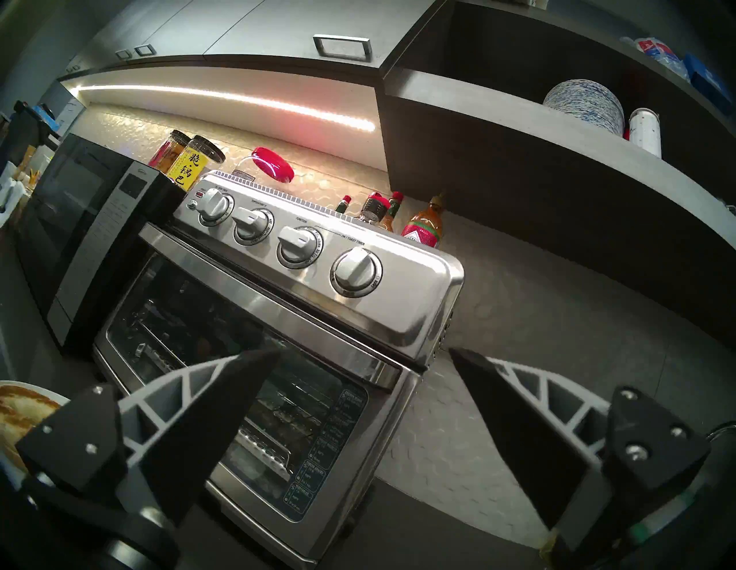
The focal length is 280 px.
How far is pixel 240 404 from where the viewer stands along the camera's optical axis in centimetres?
8.7

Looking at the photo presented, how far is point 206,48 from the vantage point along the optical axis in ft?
1.78

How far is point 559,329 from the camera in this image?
0.55 meters

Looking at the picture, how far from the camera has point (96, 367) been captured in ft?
1.13

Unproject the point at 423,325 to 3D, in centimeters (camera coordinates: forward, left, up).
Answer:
(24.0, -5.1, -4.1)

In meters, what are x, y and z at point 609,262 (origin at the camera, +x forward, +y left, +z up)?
(0.499, -0.495, 0.031)

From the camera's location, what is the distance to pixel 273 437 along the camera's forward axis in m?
0.24

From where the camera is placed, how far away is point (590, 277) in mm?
552

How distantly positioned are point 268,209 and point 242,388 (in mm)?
268

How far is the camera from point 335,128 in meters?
0.66

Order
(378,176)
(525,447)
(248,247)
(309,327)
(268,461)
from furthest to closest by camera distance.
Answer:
1. (378,176)
2. (248,247)
3. (268,461)
4. (309,327)
5. (525,447)

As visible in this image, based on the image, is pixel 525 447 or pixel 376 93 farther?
pixel 376 93

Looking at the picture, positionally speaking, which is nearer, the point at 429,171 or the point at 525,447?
the point at 525,447

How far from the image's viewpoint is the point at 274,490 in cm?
21.9

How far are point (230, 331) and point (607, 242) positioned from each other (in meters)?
0.63

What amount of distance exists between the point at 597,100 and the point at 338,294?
1.956ft

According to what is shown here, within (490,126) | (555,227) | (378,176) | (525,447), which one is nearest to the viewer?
(525,447)

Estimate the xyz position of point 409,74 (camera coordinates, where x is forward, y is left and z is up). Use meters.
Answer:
(0.450, -0.078, 0.353)

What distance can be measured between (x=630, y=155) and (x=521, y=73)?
0.37 metres

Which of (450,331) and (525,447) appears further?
(450,331)

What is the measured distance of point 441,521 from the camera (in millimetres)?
449

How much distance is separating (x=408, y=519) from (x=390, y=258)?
45.4 cm

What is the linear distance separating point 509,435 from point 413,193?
2.152ft
